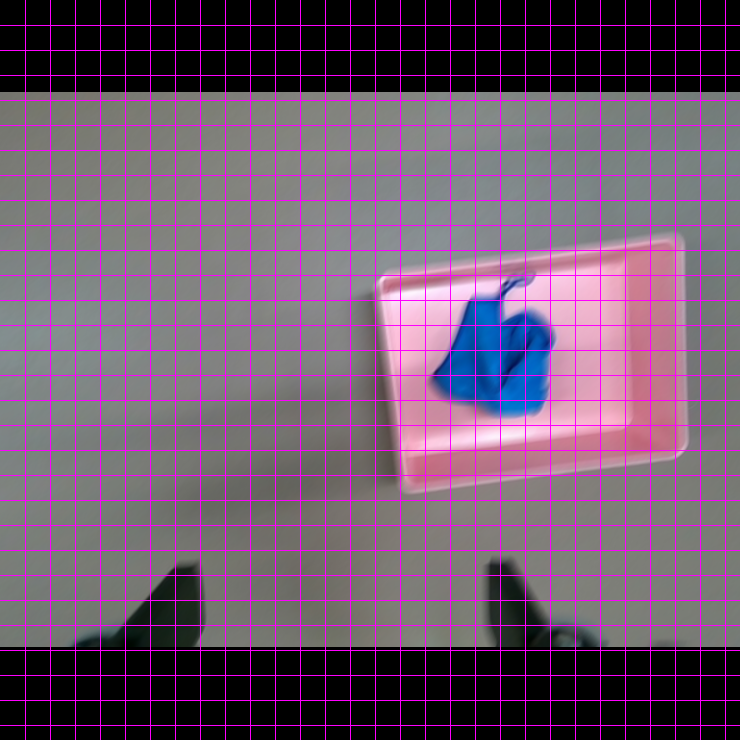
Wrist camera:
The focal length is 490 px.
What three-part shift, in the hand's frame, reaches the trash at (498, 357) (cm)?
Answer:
right by 16.0 centimeters; up by 5.5 centimeters; forward by 41.7 centimeters
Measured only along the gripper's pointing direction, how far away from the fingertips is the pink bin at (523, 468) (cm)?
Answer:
39.3 centimeters
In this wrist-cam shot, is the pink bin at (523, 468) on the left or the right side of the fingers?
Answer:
right
